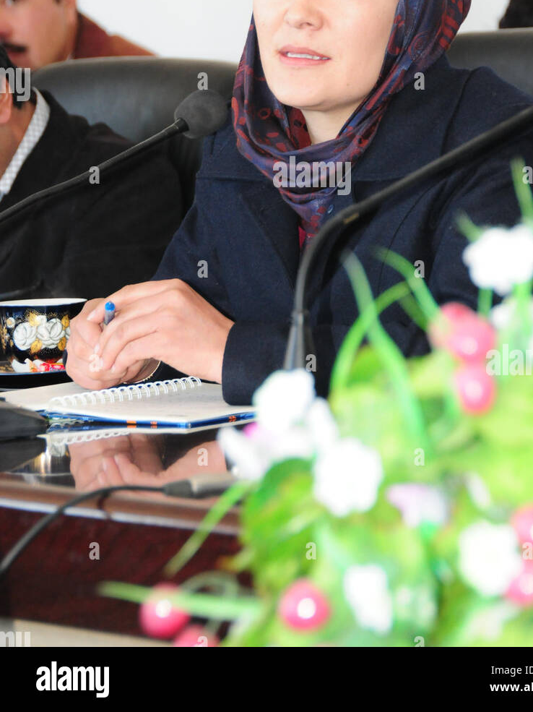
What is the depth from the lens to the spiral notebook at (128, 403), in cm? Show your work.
Opposite edges: (11, 404), (223, 396)
Actual span across the view ≈ 16.9 cm
Span in the image = √((223 − 11)² + (404 − 396)²) = 212 px
Focal length ≈ 2760 px
Depth = focal length × actual span / span in the image = 2760 × 16.9 / 212 = 220.0 cm
